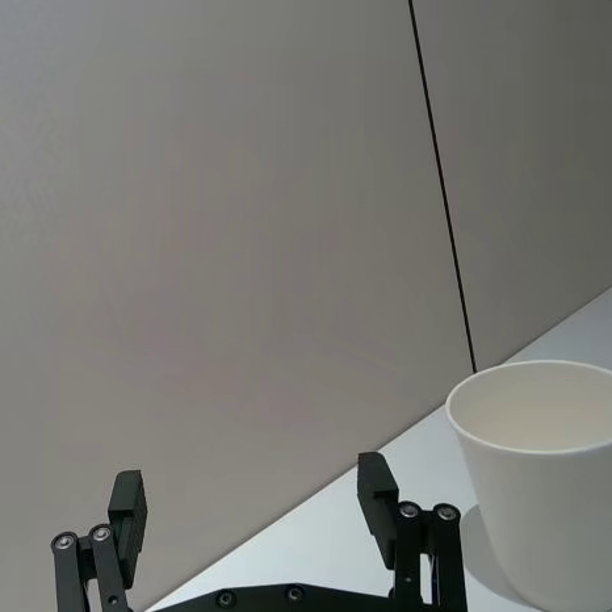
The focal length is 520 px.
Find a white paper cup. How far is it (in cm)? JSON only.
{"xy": [550, 487], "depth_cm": 23.7}
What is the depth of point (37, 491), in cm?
30.4
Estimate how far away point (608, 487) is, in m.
0.230
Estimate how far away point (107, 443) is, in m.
0.322
